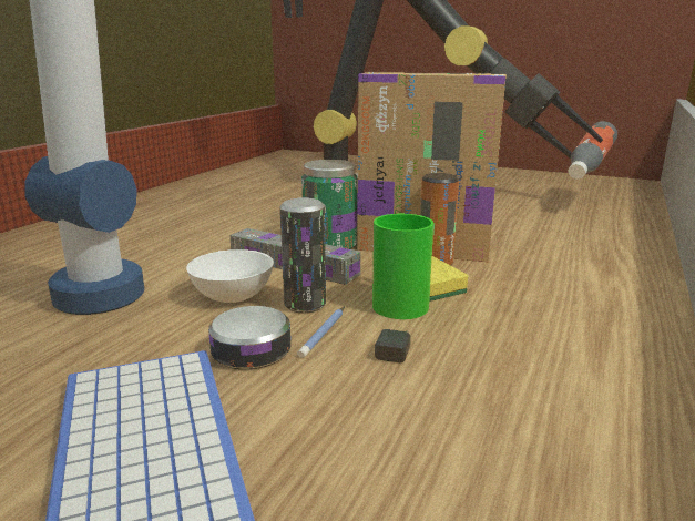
Depth of point 211,431 from the viewer? about 458 mm
How far is the can at 303,254 from where the picture was taken? about 664 mm
Please tell me the depth of the jar at 336,197 as seen from the camera. about 860 mm
Where along the depth axis is the mug at 401,265, counting from the camera? about 655 mm
What distance separates the mug at 401,265 from the jar at 336,197? about 243 mm
